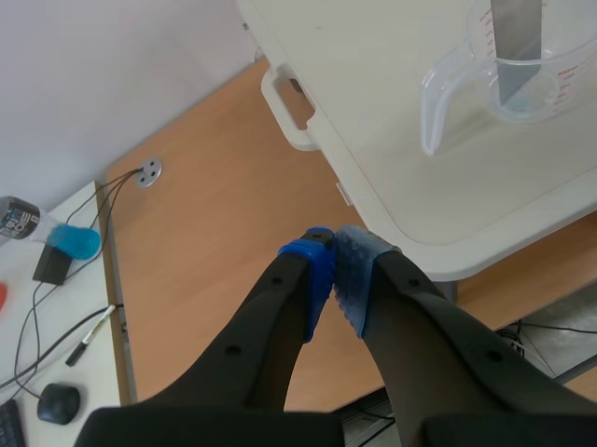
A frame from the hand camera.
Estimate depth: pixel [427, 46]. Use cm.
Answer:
Its depth is about 37.0 centimeters.
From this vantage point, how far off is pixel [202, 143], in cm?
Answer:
76.8 centimeters, roughly.
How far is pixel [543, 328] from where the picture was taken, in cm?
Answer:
Around 73.9 centimeters.
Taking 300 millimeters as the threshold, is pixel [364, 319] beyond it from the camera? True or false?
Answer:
false
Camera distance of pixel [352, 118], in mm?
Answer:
Its depth is about 371 millimeters.
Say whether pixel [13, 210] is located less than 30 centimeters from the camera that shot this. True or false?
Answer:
false
